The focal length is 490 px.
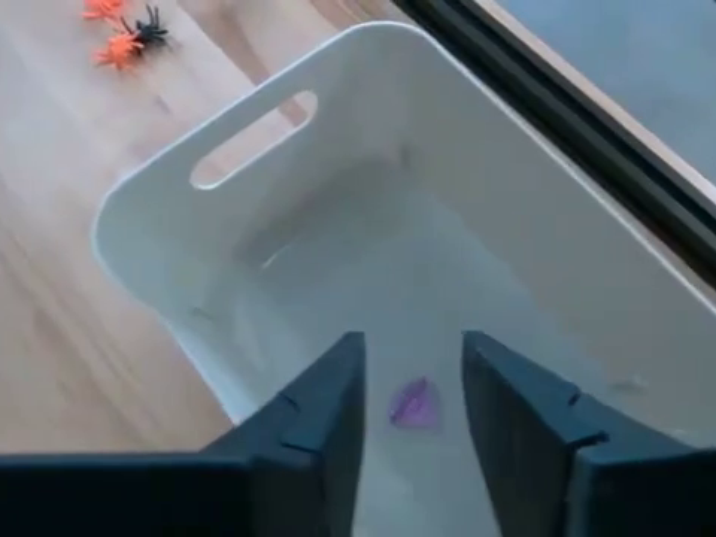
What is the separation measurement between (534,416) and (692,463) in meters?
0.029

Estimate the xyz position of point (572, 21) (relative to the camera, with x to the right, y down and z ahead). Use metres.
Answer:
(0.562, -0.648, 1.246)

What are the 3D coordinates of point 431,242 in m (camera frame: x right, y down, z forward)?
(0.036, -0.013, 0.234)

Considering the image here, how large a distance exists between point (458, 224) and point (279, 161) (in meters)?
0.091

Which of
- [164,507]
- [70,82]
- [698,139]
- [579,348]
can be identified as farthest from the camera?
[698,139]

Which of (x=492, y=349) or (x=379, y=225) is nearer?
(x=492, y=349)

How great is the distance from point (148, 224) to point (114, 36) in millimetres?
170

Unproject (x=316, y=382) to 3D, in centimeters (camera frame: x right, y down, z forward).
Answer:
(-0.7, 1.8, 7.8)

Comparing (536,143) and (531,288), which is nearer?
(536,143)

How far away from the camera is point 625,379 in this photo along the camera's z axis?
0.664 feet

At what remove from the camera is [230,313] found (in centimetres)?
22.7

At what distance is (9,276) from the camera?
0.240m

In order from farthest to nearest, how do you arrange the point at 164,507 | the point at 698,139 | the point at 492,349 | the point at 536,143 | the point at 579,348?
the point at 698,139, the point at 579,348, the point at 536,143, the point at 492,349, the point at 164,507

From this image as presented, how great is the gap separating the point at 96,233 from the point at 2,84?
188mm

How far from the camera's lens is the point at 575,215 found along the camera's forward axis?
167 millimetres

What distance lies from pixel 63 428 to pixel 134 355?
4.3 centimetres

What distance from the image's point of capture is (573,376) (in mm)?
215

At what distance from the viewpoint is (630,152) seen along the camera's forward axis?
230 mm

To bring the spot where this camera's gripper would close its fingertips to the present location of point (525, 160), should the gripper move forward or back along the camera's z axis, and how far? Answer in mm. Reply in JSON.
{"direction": "forward", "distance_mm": 61}

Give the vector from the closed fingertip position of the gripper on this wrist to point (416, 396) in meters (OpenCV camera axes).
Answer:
(0.012, 0.038, 0.106)

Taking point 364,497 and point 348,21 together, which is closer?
point 364,497

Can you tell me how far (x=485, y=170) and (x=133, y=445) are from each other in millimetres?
191

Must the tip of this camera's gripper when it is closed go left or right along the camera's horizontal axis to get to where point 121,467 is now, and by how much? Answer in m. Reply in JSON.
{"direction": "left", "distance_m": 0.031}

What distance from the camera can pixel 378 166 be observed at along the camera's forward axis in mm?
242

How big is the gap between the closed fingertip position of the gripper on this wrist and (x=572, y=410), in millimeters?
44

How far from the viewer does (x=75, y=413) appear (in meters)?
0.219

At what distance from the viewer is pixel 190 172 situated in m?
0.175
